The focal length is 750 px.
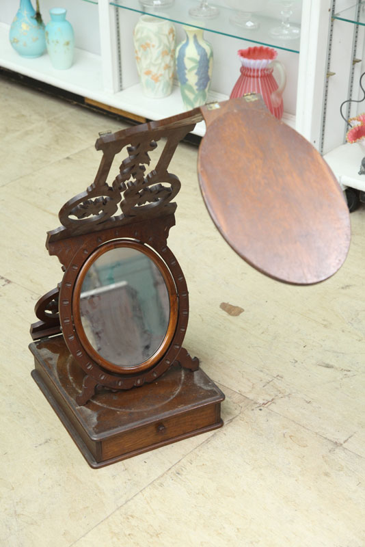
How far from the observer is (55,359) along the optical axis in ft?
5.71

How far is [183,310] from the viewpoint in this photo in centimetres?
166

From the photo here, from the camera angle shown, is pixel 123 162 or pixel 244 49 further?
pixel 244 49

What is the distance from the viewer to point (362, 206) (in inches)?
102

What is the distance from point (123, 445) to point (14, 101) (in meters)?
2.22

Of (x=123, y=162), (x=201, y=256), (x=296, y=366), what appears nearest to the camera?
(x=123, y=162)

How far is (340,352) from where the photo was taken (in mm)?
1936

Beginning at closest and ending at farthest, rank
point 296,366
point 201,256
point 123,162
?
point 123,162, point 296,366, point 201,256

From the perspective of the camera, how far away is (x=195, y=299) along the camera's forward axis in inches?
84.3

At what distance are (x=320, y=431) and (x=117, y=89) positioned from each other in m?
1.87

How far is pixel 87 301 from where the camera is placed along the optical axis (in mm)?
1579

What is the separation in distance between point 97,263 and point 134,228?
11cm

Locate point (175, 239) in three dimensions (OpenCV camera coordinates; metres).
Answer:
(-0.02, -0.11, 2.42)

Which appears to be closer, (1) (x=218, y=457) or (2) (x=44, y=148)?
(1) (x=218, y=457)

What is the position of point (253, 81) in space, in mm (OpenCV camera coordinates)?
(247, -668, 2617)

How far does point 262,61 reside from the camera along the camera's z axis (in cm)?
256

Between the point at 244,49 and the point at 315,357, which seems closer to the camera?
the point at 315,357

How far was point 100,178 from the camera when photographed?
1.45 m

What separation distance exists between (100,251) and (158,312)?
0.63ft

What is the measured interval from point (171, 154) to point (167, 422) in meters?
0.58

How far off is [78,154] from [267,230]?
1.95m

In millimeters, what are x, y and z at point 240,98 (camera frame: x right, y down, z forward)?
(99, -298, 1281)

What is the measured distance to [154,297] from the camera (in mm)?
1629
